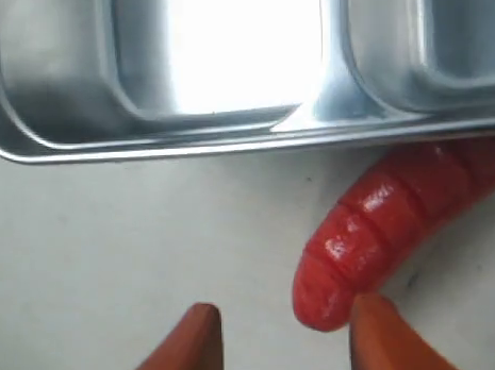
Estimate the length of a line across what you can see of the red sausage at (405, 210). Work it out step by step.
Physical span ≈ 2.5 cm
Opposite edges: (369, 169), (428, 236)
Span in pixels = √((428 − 369)² + (236 − 169)²) = 89 px
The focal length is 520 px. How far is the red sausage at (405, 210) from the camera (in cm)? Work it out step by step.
Distance = focal length × physical span ÷ span in pixels = 520 × 2.5 ÷ 89 = 14.6 cm
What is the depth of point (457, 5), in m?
0.160
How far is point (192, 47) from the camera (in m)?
0.201
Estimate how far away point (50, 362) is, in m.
0.255
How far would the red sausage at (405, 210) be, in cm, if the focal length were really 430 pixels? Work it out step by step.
Distance = focal length × physical span ÷ span in pixels = 430 × 2.5 ÷ 89 = 12.1 cm
